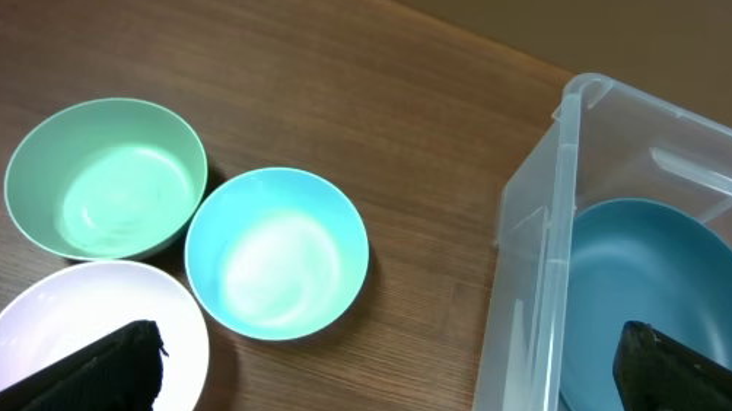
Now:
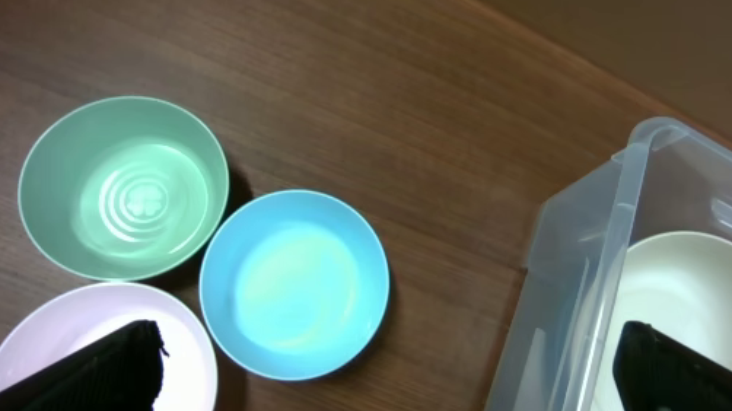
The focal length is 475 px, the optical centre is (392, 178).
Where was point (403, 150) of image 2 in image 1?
[369, 140]
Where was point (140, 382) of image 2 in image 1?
on the gripper
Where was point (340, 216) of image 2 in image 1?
[315, 192]
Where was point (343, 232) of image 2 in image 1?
[320, 210]
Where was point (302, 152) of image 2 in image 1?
[275, 148]
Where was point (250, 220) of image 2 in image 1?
[230, 198]
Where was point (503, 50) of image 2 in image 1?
[450, 51]
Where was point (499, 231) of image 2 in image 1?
[468, 203]
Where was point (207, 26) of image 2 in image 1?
[178, 49]
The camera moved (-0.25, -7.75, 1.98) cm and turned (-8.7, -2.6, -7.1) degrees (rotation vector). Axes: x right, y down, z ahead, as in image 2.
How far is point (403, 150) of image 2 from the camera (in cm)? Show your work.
Same point in image 1: (369, 140)
Lens distortion: small
Corrected for the turn = (369, 140) rotated by (8.7, 2.6, 7.1) degrees = (400, 65)
Shift in y = 65 - 150 = -85 px
Pixels from centre = 65 - 178 = -113 px
Depth = (focal length · move down - pixels from centre · move ahead) / shift = (475 · (-7.75) - (-113) · 1.98) / (-85) = (-3681.25 - (-223.74)) / (-85) = -3457.51 / (-85) = 40.7 cm
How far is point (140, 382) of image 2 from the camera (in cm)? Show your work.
Same point in image 1: it moves with the camera, so can't triangulate
Estimated depth ≈ 8.8 cm
